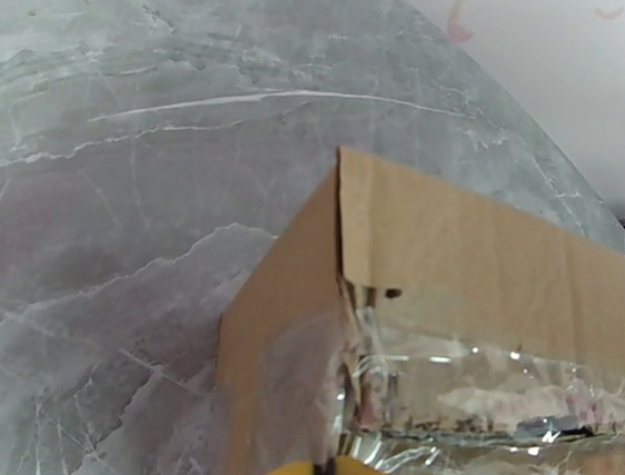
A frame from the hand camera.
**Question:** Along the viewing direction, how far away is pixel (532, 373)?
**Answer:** 0.112 m

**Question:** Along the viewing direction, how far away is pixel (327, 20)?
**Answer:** 0.386 m

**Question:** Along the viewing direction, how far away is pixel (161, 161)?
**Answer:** 0.270 m

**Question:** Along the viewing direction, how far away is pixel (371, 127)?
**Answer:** 0.356 m

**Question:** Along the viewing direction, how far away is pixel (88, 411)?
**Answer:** 0.202 m

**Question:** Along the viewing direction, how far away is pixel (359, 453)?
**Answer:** 0.090 m

